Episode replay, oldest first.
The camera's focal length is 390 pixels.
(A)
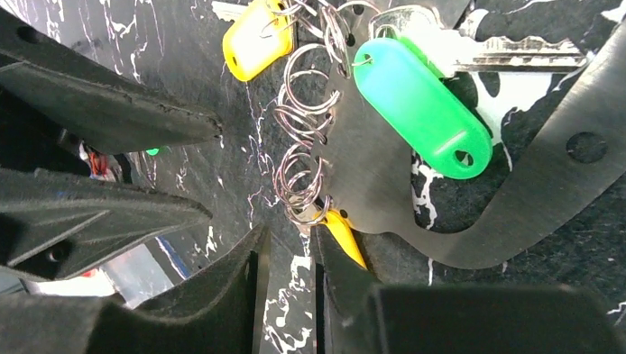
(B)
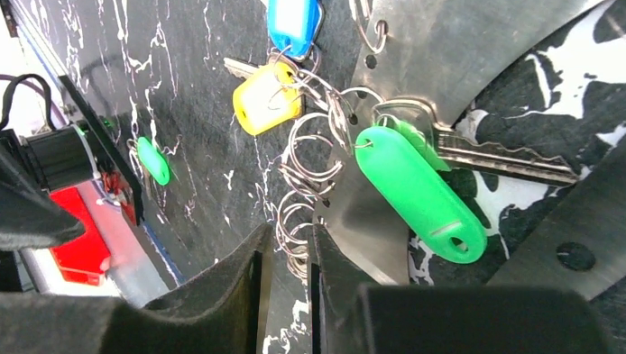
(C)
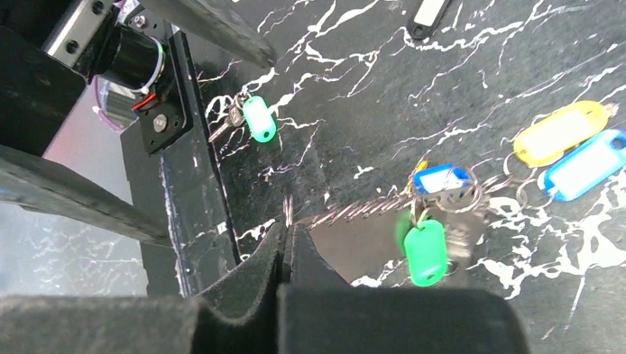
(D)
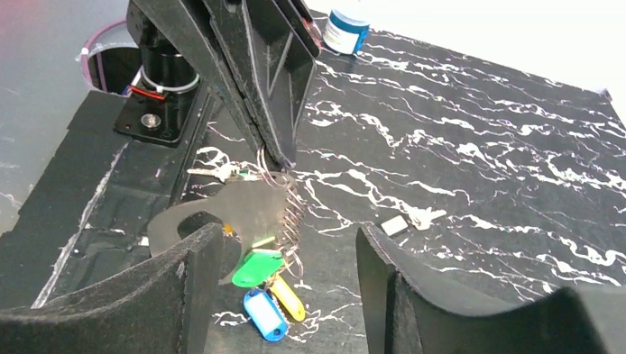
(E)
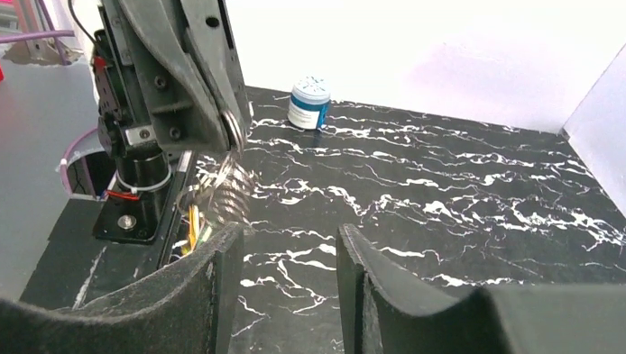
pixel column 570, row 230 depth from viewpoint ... 60.1 cm
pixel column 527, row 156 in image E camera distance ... 72.9 cm
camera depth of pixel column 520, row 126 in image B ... 9.3 cm
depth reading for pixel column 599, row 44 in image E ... 72.5 cm
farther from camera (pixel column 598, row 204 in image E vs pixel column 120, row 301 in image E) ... pixel column 598, row 204 in image E
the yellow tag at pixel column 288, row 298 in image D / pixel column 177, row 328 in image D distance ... 25.6 cm
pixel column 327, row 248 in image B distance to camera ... 11.2 cm
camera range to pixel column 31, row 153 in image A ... 16.7 cm
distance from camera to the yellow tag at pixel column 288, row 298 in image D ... 34.0 cm
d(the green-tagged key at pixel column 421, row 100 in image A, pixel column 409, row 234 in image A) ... 5.3 cm
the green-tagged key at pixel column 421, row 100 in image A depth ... 10.8 cm
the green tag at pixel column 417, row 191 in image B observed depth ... 11.2 cm
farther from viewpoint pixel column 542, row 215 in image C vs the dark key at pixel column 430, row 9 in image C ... the dark key at pixel column 430, row 9 in image C
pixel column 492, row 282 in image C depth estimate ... 23.4 cm
